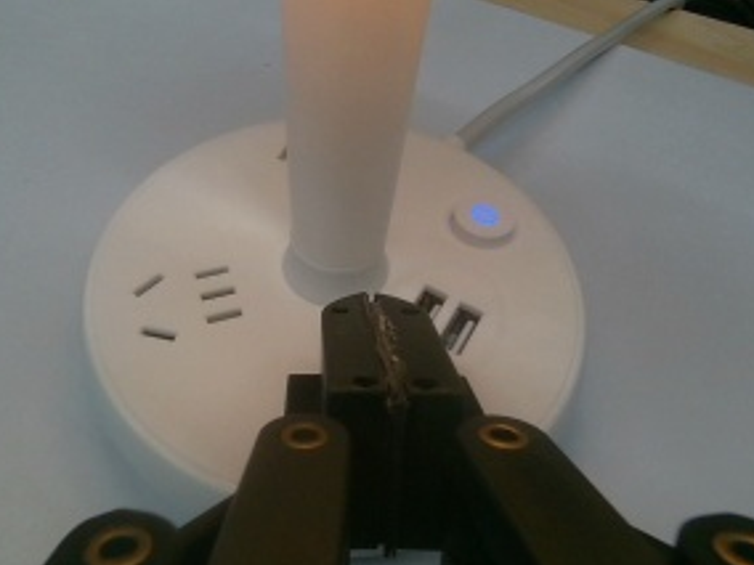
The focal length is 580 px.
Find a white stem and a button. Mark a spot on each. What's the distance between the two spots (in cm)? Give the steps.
White stem: pixel (349, 128), depth: about 8.6 cm
Button: pixel (481, 218), depth: about 14.3 cm
Gap in the image plane: about 3.7 cm
Depth gap = 14.3 - 8.6 = 5.7 cm
Distance = sqrt(gap in the image plane^2 + depth gap^2) = sqrt(3.7^2 + 5.7^2) = 6.8 cm
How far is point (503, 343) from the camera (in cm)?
12.5
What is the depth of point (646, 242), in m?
0.186
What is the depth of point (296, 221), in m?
0.120
